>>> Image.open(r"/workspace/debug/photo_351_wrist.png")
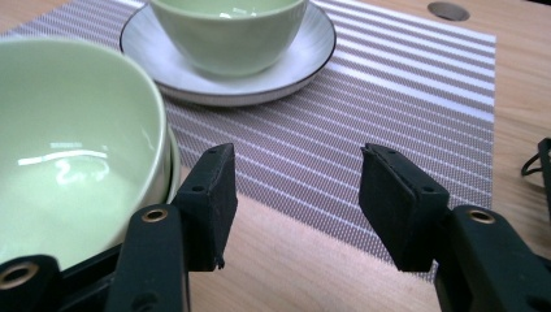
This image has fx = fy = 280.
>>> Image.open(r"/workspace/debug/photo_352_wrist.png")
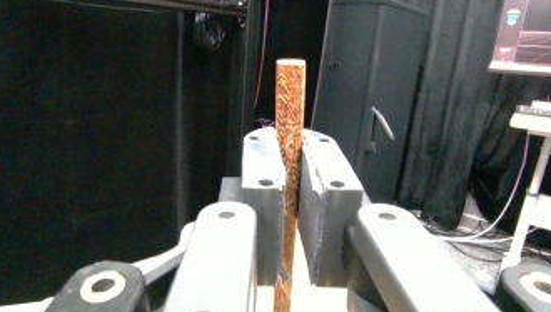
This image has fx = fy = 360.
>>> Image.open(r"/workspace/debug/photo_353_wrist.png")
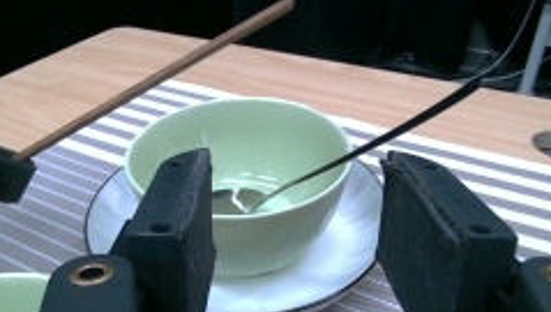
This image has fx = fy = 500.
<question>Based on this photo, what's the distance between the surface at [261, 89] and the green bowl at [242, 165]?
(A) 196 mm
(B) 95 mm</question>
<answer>A</answer>
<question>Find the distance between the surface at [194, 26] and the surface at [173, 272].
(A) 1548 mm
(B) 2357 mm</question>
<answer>A</answer>
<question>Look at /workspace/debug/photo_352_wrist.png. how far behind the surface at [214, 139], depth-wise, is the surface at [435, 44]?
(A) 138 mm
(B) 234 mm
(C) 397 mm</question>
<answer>C</answer>
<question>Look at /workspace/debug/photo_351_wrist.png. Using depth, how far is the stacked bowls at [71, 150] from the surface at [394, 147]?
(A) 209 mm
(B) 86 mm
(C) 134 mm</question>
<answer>A</answer>
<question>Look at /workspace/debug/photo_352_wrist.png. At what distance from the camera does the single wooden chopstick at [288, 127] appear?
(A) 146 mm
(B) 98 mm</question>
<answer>B</answer>
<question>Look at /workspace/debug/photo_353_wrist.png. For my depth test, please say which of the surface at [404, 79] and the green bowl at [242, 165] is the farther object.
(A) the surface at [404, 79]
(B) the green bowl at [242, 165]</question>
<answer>A</answer>
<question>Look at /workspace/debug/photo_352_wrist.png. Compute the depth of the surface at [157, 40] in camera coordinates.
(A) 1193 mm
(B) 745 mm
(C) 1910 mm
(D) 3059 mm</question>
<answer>A</answer>
